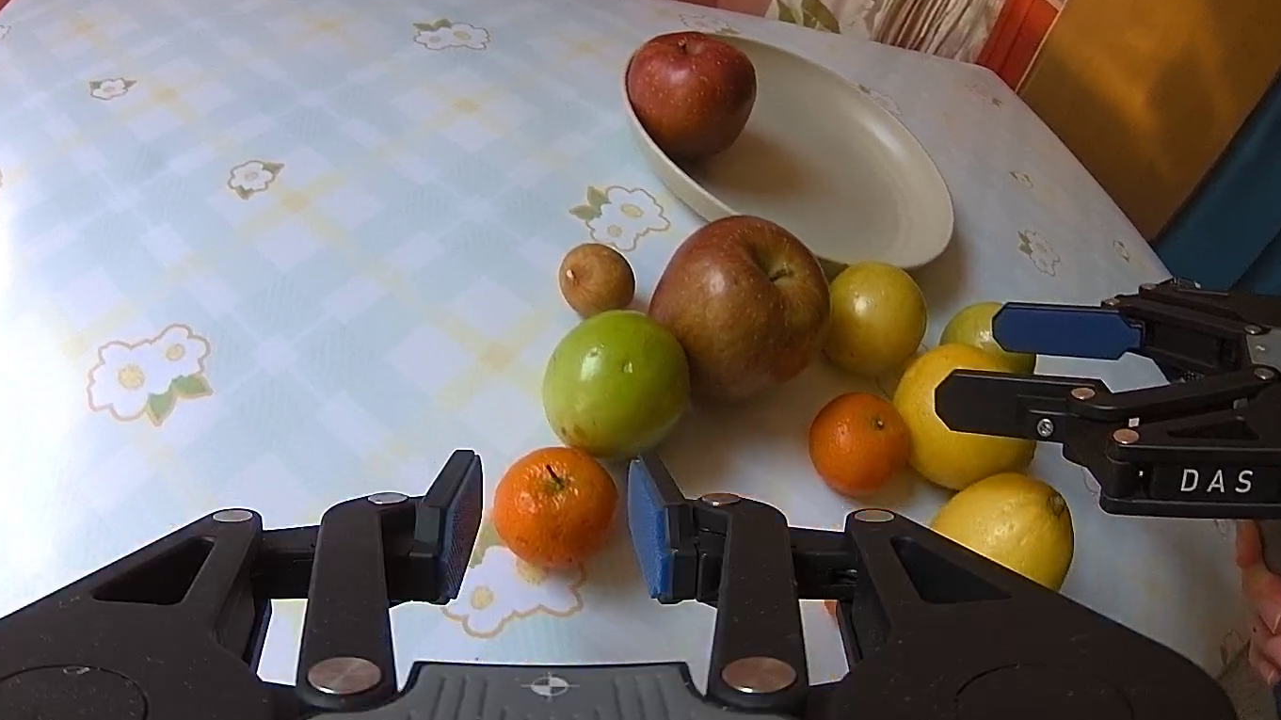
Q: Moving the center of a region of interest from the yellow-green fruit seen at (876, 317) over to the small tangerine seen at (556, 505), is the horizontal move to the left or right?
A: left
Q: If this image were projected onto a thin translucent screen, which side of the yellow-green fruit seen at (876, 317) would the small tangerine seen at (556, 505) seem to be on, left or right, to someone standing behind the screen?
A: right
